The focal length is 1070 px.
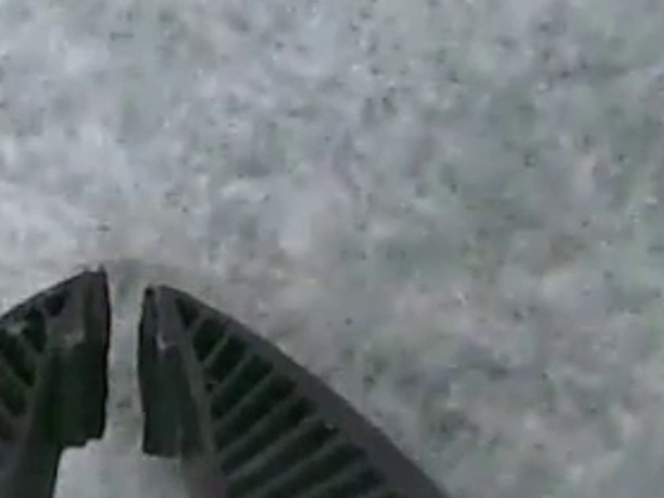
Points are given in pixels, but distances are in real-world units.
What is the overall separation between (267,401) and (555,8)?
60 millimetres

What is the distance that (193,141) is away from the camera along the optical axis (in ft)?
0.417

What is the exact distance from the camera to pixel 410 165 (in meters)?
0.131

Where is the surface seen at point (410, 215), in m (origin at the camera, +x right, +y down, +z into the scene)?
(0.009, -0.004, 0.131)

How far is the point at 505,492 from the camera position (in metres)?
0.134

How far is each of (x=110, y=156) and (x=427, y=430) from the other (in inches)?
1.96

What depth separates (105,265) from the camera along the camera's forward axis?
12.7 centimetres

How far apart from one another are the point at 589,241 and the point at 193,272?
47 millimetres

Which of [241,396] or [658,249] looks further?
[658,249]

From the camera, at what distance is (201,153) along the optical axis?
12.7 centimetres

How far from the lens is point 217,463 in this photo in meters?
0.100

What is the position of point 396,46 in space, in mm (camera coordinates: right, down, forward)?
(8, -25, 130)

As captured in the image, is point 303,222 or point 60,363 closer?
point 60,363

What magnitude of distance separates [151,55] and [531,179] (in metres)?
0.048

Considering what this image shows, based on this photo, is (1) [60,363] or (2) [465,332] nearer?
(1) [60,363]

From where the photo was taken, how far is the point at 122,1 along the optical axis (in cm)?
12.5

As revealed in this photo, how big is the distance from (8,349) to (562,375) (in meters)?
0.065

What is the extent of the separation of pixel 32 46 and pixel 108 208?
0.022m

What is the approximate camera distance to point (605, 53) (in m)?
0.133

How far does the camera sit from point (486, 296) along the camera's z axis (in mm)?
132

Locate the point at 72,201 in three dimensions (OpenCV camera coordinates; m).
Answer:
(-0.031, -0.006, 0.126)
